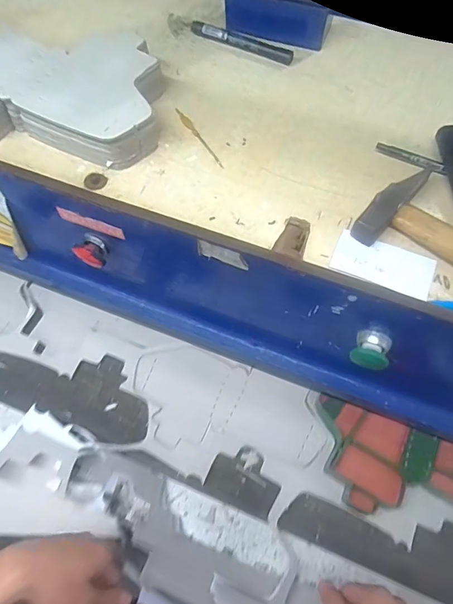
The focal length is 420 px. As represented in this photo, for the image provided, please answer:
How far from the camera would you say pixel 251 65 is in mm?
540

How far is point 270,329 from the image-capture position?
52.2 centimetres

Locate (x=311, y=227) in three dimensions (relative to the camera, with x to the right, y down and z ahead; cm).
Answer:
(8.4, -7.4, 42.4)

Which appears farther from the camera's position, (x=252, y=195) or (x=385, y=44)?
(x=385, y=44)

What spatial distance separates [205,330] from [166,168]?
0.223 meters

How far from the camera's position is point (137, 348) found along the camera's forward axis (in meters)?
0.671

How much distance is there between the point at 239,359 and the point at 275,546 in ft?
0.835

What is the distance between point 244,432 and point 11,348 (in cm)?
38.0

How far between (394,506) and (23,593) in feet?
1.434

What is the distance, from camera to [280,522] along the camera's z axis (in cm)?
56.5

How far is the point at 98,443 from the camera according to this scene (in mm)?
571

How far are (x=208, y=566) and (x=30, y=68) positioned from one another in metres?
0.619

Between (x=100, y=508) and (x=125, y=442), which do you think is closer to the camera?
(x=100, y=508)

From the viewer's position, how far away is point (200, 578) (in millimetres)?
517

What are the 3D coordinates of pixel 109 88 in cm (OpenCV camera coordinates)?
(-12.3, -22.4, 44.6)

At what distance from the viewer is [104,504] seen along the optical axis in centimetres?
51.9

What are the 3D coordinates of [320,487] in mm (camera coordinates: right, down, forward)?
(127, 251, 573)

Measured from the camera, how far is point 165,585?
506mm

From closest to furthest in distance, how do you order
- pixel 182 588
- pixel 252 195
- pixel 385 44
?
pixel 252 195
pixel 182 588
pixel 385 44

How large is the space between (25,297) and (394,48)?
2.166 feet

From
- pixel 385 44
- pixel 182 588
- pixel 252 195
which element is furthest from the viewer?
pixel 385 44

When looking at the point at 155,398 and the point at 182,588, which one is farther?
the point at 155,398

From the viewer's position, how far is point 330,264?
401 millimetres
